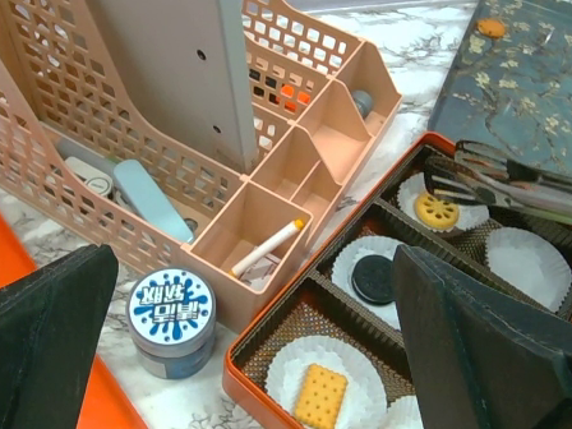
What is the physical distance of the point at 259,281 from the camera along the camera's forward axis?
43.6 centimetres

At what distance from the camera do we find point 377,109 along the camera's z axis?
58.2 cm

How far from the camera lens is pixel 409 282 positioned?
13.6 cm

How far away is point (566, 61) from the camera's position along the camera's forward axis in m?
0.715

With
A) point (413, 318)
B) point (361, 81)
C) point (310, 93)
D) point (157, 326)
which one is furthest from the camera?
point (361, 81)

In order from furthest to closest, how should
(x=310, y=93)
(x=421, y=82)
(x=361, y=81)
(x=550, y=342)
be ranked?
(x=421, y=82), (x=361, y=81), (x=310, y=93), (x=550, y=342)

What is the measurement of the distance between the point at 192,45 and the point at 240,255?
0.200 m

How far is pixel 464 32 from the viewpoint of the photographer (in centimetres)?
73.5

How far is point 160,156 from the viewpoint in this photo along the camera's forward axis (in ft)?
1.464

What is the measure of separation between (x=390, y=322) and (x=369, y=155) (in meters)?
0.191

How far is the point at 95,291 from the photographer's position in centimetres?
13.6

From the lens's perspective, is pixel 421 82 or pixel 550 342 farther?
pixel 421 82

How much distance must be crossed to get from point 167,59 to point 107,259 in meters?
0.247

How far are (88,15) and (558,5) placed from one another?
0.749 meters

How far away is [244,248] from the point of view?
46.1cm

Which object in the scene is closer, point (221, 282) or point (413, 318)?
point (413, 318)

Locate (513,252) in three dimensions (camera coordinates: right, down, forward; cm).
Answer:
(22.5, 3.7, 50.0)

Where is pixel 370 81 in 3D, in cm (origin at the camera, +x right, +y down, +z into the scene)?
(9.7, -15.3, 56.9)

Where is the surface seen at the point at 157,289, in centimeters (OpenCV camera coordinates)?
(-9.5, 5.5, 36.9)

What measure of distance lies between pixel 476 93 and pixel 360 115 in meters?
0.221

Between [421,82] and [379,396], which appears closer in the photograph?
[379,396]

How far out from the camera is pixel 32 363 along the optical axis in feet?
0.330

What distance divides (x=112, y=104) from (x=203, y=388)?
0.250 m
